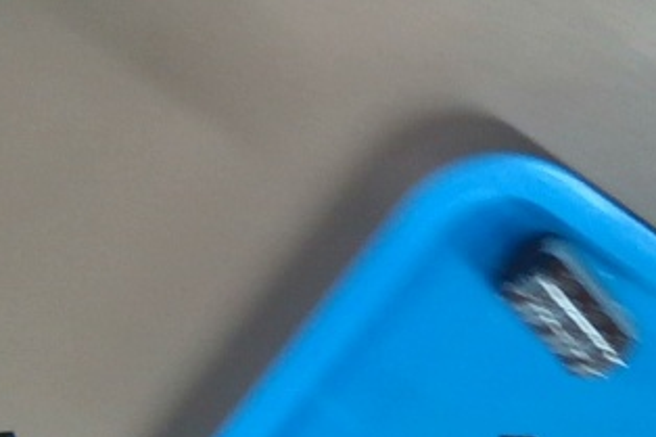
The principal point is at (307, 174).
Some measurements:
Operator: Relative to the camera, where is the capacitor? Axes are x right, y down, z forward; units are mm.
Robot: (87, 44, 270)
